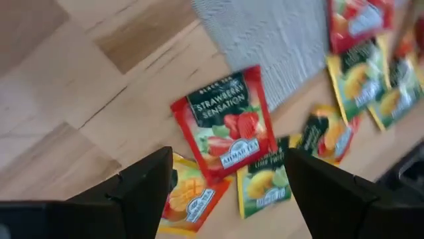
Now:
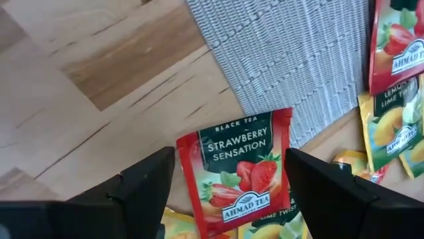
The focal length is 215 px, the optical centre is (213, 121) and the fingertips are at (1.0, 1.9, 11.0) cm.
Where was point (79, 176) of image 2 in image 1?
[108, 130]
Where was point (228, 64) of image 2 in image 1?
[216, 33]
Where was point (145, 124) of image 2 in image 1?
[155, 86]
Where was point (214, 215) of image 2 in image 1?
[214, 163]
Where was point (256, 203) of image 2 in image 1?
[247, 148]
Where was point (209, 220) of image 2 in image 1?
[211, 168]
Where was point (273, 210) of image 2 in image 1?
[263, 152]
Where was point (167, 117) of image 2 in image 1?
[172, 78]
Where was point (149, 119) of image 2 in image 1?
[158, 81]
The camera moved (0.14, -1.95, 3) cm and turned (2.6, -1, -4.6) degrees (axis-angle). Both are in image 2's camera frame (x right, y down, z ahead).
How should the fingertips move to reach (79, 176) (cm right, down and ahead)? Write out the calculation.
In image 1: (108, 130)
Lens distortion: small
Without the rotation = (108, 130) rotated by (-2.6, 1, 4.6) degrees = (112, 131)
Shift in y = 131 - 176 = -45 px
Pixels from centre = 131 - 121 = 10 px
Depth = (focal length · move down - pixels from centre · move ahead) / shift = (215 · (-1.95) - 10 · 3) / (-45) = (-419.25 - 30) / (-45) = -449.25 / (-45) = 10.0 cm
Right of the camera = (x - centre x) · depth / focal length = (79 - 213) · 10.0 / 215 = -6.2 cm
Down from the camera = (y - centre y) · depth / focal length = (176 - 121) · 10.0 / 215 = 2.6 cm
From the fingertips = (right, down, depth) - fingertips = (-6.2, 2.6, 10.0) - (1.0, 1.9, 11.0) = (-7.2, 0.7, -1.0) cm
Between the fingers? no
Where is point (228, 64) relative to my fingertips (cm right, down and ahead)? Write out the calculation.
In image 1: (216, 33)
Lens distortion: small
Without the rotation = (216, 33) rotated by (-2.6, 1, 4.6) degrees = (226, 45)
Shift in y = 45 - 64 = -19 px
Pixels from centre = 45 - 121 = -76 px
Depth = (focal length · move down - pixels from centre · move ahead) / shift = (215 · (-1.95) - (-76) · 3) / (-19) = (-419.25 - (-228)) / (-19) = -191.25 / (-19) = 10.1 cm
Right of the camera = (x - centre x) · depth / focal length = (228 - 213) · 10.1 / 215 = 0.7 cm
Down from the camera = (y - centre y) · depth / focal length = (64 - 121) · 10.1 / 215 = -2.7 cm
From the fingertips = (right, down, depth) - fingertips = (0.7, -2.7, 10.1) - (1.0, 1.9, 11.0) = (-0.3, -4.6, -0.9) cm
Between the fingers? no
